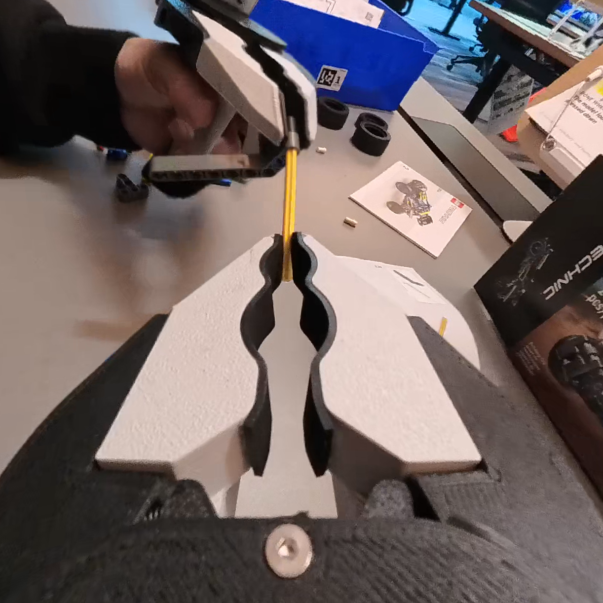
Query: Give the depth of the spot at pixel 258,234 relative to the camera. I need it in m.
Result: 0.313m.
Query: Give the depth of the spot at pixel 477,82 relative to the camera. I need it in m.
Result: 4.181m.
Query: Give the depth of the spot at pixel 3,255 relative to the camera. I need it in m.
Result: 0.221m.
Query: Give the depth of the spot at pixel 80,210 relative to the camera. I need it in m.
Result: 0.263m.
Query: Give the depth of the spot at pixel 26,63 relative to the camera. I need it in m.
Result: 0.230m.
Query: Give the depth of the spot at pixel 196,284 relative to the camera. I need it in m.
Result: 0.259m.
